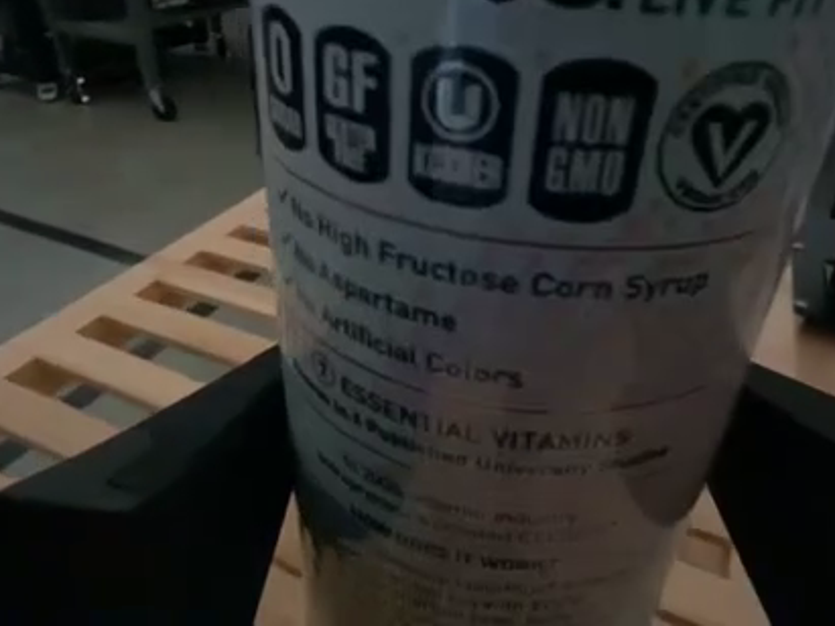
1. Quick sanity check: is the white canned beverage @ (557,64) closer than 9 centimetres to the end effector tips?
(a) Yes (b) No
(a) Yes
